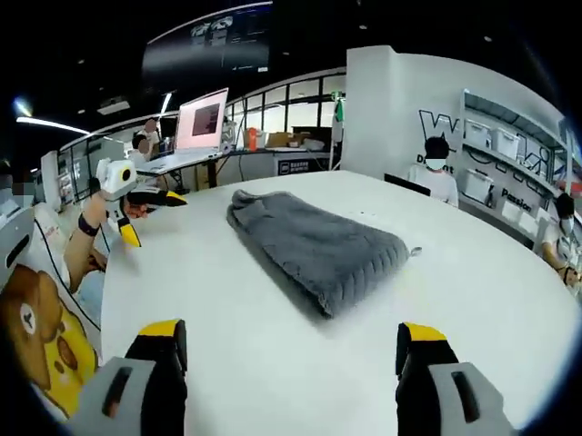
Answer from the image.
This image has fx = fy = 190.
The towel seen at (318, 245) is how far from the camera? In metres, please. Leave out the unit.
0.268

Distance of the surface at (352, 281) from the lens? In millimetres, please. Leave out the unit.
208

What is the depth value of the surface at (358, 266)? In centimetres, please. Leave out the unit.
22.1

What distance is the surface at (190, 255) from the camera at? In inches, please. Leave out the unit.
11.9

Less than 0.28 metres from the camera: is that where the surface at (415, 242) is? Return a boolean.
False

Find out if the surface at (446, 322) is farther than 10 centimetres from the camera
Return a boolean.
True

